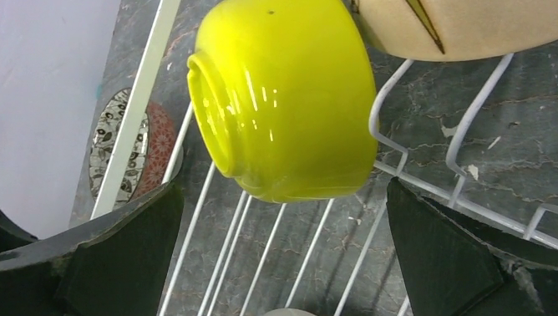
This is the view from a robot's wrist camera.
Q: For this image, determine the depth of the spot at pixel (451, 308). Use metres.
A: It's about 0.092 metres away.
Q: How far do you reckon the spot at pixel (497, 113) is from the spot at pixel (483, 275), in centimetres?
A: It's about 13.1 centimetres.
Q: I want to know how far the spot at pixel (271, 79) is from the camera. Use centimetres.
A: The camera is 12.9 centimetres from the spot at pixel (271, 79).
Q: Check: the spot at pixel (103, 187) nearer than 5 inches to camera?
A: no
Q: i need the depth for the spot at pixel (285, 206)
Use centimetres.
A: About 26.4 centimetres.
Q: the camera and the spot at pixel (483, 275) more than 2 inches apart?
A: yes
